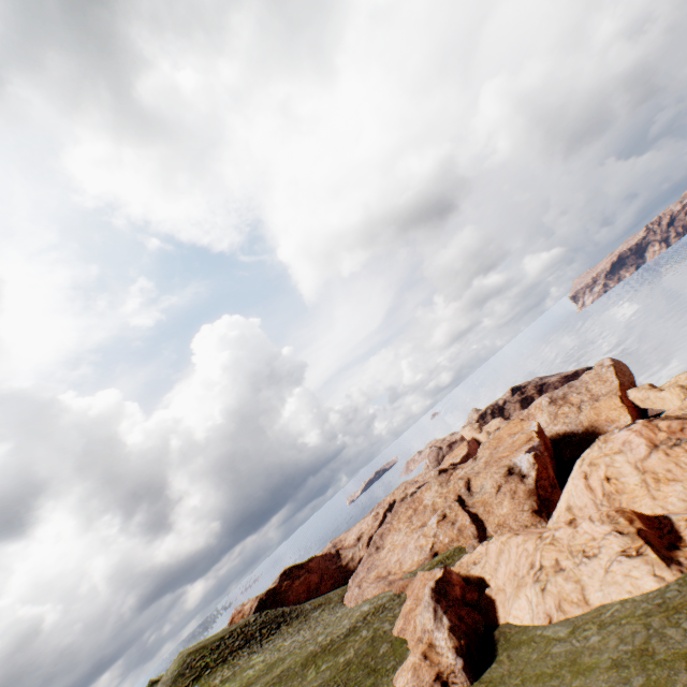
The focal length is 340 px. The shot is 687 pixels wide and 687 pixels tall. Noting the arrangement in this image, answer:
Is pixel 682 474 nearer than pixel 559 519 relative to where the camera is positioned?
Yes

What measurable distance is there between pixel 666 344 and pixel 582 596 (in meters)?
80.4

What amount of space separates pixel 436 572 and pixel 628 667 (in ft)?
63.0

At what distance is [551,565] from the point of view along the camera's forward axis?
20484 millimetres

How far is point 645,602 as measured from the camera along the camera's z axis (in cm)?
1455

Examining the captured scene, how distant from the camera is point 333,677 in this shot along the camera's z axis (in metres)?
23.5

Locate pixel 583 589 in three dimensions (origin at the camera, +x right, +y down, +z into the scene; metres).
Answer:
(12.58, 12.92, 18.02)

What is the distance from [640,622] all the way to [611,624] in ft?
4.88

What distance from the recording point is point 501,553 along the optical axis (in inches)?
1033

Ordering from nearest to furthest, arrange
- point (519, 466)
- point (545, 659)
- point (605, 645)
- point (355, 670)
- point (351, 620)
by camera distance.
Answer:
point (605, 645)
point (545, 659)
point (355, 670)
point (351, 620)
point (519, 466)

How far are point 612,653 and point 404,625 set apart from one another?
17.4m

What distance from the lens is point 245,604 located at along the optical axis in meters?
66.1

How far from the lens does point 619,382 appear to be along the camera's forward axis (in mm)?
57188

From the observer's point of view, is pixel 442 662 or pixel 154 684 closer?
pixel 442 662

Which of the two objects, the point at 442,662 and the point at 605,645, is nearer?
the point at 605,645

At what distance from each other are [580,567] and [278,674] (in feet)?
86.2

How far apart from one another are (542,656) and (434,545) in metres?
29.3

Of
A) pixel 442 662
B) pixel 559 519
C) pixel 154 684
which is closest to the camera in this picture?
pixel 442 662

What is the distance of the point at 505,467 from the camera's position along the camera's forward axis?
4309 cm

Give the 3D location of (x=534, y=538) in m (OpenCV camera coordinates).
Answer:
(13.11, 13.41, 23.64)

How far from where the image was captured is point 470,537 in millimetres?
38219

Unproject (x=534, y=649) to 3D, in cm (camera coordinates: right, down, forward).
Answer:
(921, 1482, 1661)

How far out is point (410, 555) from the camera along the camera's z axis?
4391 cm
